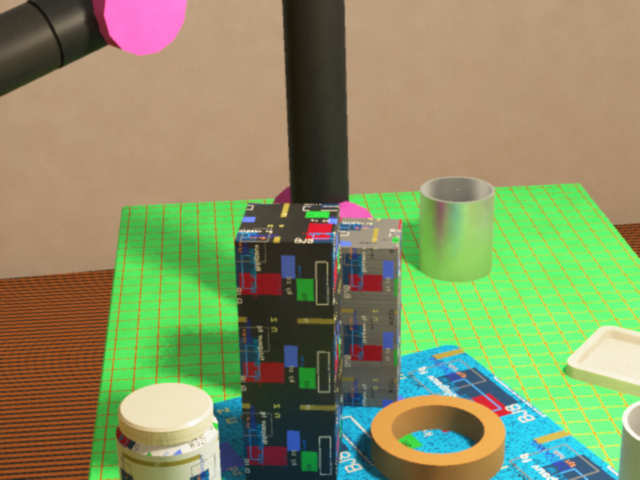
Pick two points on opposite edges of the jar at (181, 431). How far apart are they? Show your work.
Actual size ≈ 7.3 cm
Endpoints: (116, 431), (217, 431)
Size in pixels = 217 - 116 = 101 px
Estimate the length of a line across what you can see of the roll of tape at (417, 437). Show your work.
Actual size ≈ 10.7 cm
Endpoints: (371, 437), (504, 437)
Size in pixels = 504 - 371 = 133 px
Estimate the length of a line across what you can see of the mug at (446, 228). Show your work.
Actual size ≈ 7.8 cm
Endpoints: (419, 228), (493, 230)
Size in pixels = √((493 - 419)² + (230 - 228)²) = 74 px
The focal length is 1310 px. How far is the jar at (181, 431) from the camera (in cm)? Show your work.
Depth = focal length × actual size / size in pixels = 1310 × 7.3 / 101 = 94.7 cm
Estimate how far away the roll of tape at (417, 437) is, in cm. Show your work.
Depth = focal length × actual size / size in pixels = 1310 × 10.7 / 133 = 105.4 cm
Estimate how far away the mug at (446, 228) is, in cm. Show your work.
Depth = focal length × actual size / size in pixels = 1310 × 7.8 / 74 = 138.1 cm
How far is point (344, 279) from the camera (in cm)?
110.0
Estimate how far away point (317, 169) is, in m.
1.226
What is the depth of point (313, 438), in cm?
102.1
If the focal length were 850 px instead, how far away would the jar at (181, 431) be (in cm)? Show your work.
Depth = focal length × actual size / size in pixels = 850 × 7.3 / 101 = 61.4 cm
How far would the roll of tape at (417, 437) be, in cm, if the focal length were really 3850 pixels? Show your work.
Depth = focal length × actual size / size in pixels = 3850 × 10.7 / 133 = 309.7 cm
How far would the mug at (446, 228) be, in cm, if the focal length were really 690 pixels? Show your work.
Depth = focal length × actual size / size in pixels = 690 × 7.8 / 74 = 72.7 cm
